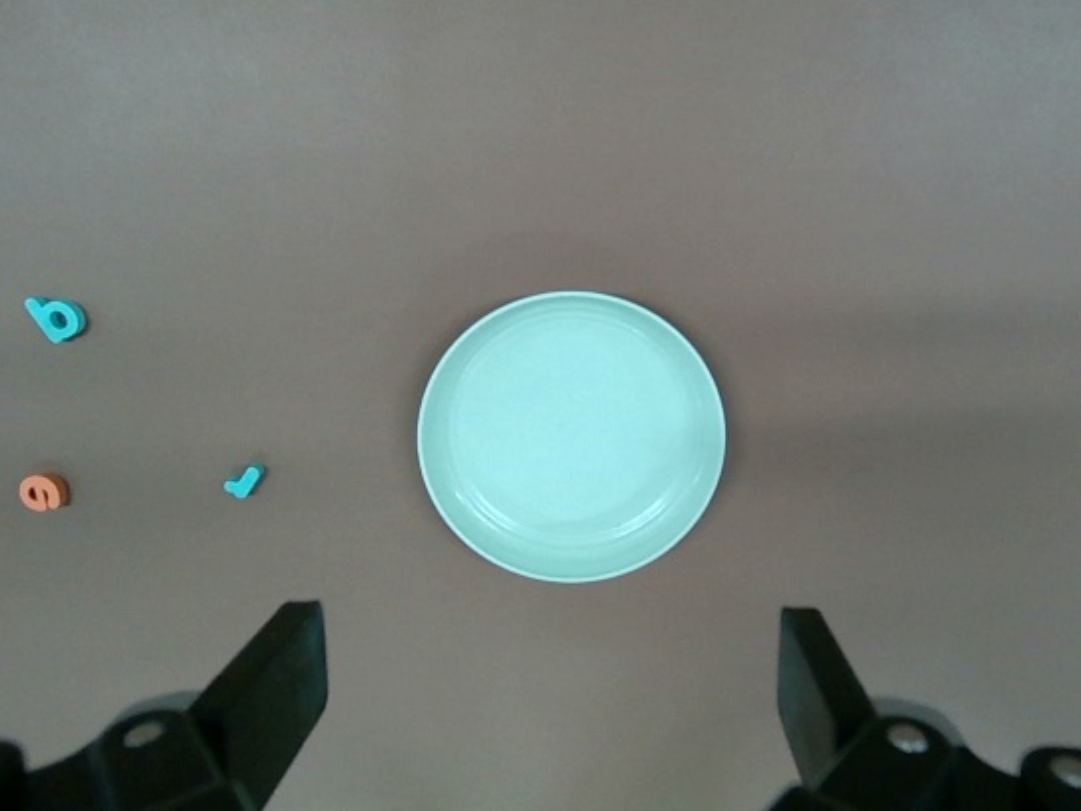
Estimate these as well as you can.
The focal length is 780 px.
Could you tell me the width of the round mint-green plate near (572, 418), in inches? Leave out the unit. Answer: 7.8
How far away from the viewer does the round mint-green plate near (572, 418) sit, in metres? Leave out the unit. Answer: 0.515
